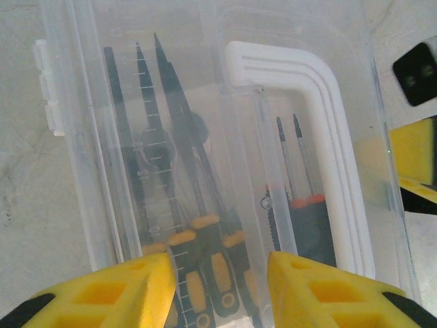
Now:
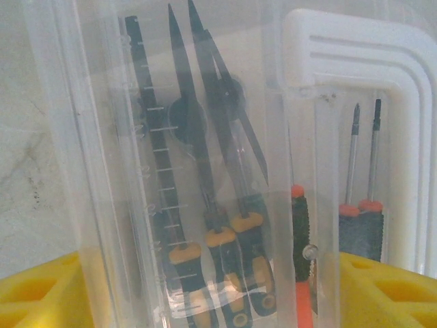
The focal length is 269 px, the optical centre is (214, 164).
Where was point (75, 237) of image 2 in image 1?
[43, 255]
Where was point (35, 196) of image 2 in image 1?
[7, 214]
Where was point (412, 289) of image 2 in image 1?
on the gripper
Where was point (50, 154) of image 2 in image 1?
[26, 174]
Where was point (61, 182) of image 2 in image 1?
[34, 200]
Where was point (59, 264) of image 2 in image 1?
on the gripper
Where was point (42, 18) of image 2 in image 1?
[29, 60]
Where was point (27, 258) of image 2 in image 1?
out of view
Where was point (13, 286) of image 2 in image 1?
on the gripper
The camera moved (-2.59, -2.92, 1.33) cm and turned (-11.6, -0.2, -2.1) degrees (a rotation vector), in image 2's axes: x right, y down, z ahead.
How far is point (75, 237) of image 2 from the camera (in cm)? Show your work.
In image 1: (43, 255)
Lens distortion: small
With the camera's turn undone = (43, 255) rotated by (11.6, 0.2, 2.1) degrees = (50, 191)
Parallax in y = 191 - 237 = -46 px
Pixels from centre = 191 - 164 = 27 px
Depth = (focal length * move down - pixels from centre * move ahead) / parallax = (269 * (-2.92) - 27 * 1.33) / (-46) = (-785.48 - 35.91) / (-46) = -821.39 / (-46) = 17.9 cm
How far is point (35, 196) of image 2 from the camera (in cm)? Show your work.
In image 1: (7, 214)
Lens distortion: small
With the camera's turn undone = (7, 214) rotated by (11.6, 0.2, 2.1) degrees = (11, 151)
Parallax in y = 151 - 196 = -45 px
Pixels from centre = 151 - 164 = -13 px
Depth = (focal length * move down - pixels from centre * move ahead) / parallax = (269 * (-2.92) - (-13) * 1.33) / (-45) = (-785.48 - (-17.29)) / (-45) = -768.19 / (-45) = 17.1 cm
